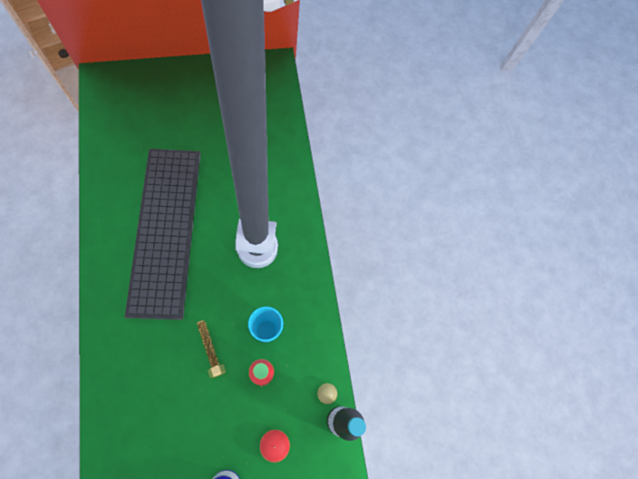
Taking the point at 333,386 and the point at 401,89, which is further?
the point at 401,89

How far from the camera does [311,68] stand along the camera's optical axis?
2397 mm

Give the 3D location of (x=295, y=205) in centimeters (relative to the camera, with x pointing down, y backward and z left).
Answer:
(-8.7, -119.4, 6.0)

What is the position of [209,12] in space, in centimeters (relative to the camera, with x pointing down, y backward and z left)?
(-20.3, -41.8, 9.8)

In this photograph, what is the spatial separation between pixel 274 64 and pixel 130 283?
717 mm

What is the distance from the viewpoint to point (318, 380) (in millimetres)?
1062

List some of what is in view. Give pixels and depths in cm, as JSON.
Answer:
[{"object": "ball", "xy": [327, 393], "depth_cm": 101.4}, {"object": "bottle", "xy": [346, 423], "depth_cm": 85.4}, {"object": "bolt", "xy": [210, 350], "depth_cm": 103.8}, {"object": "cup", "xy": [265, 324], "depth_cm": 108.7}]

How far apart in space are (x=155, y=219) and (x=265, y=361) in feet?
1.457

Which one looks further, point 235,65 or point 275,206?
point 275,206

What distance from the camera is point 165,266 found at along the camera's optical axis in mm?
1098

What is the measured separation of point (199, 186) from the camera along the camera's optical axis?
3.891 feet

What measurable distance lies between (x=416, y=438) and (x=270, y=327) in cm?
110.3

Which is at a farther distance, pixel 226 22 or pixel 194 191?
pixel 194 191

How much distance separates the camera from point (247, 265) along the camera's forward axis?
3.691 ft

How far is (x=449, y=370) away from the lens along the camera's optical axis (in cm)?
197.1

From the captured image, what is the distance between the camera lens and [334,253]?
2.089m

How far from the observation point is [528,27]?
2.230 metres

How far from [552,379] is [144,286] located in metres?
1.740
